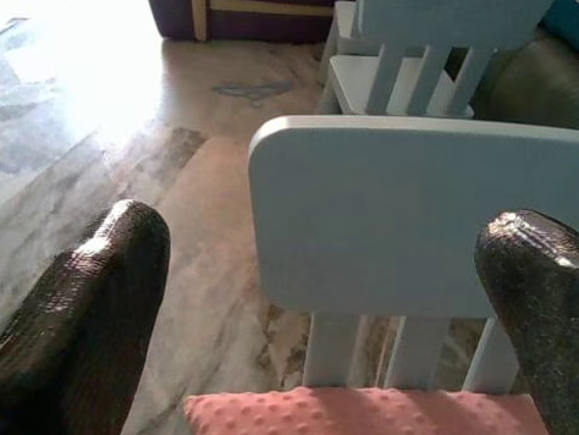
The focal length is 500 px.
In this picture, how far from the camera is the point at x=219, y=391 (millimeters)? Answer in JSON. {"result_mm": 903}
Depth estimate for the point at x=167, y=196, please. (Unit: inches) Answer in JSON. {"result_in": 49.3}
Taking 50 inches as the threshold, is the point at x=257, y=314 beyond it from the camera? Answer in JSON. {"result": false}
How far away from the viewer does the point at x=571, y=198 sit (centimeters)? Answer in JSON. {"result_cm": 41.6}
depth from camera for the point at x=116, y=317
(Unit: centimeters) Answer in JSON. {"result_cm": 7.6}
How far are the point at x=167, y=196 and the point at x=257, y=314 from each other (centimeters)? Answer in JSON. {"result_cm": 41.9}
